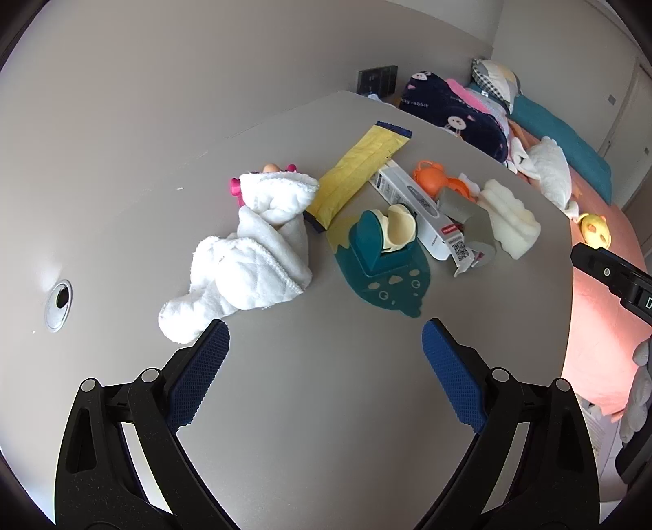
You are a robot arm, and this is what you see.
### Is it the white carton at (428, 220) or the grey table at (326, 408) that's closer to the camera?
The grey table, I think.

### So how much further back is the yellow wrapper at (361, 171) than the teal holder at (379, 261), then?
Estimated 32mm.

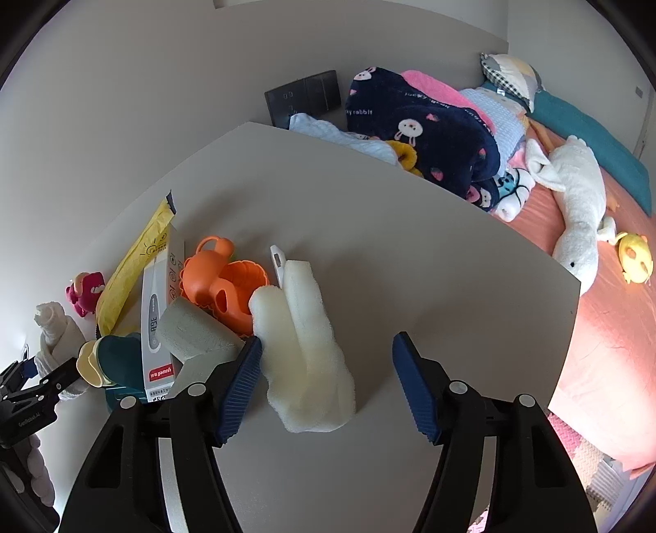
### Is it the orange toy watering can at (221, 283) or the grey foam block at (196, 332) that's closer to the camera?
The grey foam block, I think.

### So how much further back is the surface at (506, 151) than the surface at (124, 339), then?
Estimated 340mm.

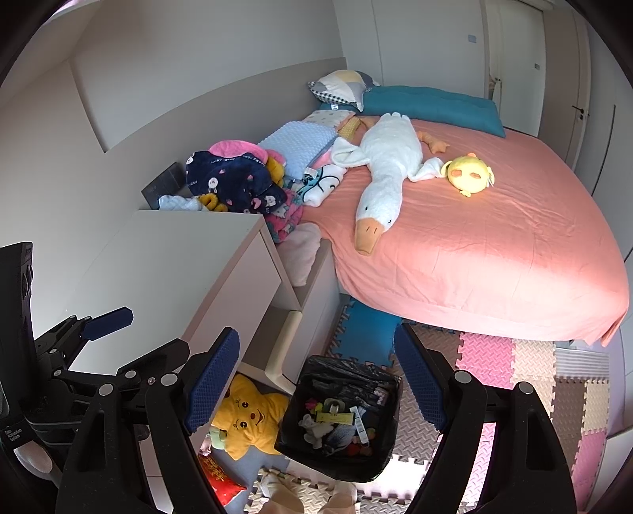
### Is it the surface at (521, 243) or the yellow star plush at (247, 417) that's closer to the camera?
The surface at (521, 243), I think.

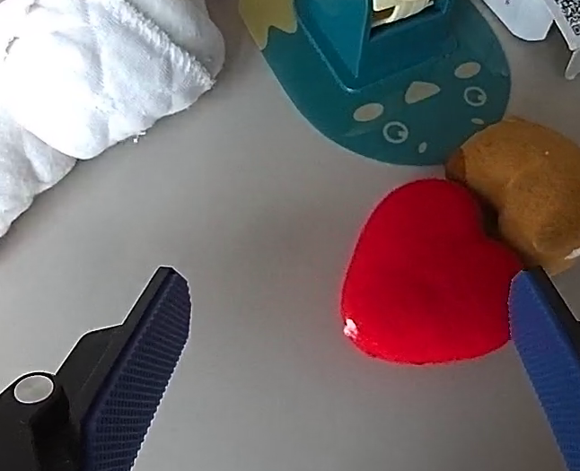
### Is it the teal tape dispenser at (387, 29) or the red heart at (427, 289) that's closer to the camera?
The red heart, I think.

